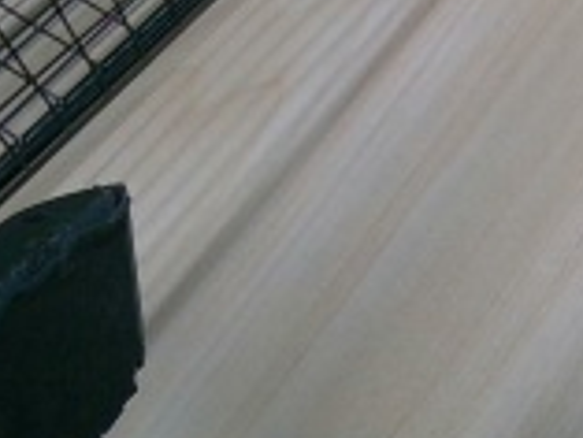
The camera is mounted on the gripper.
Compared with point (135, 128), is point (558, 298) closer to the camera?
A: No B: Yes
B
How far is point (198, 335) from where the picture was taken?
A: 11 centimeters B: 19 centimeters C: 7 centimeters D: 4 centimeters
B
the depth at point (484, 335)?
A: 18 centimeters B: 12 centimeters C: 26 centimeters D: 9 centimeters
A
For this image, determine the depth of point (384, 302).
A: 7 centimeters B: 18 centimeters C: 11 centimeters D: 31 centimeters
B
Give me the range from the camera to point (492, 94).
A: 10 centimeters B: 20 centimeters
B
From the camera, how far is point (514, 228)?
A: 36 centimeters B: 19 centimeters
B
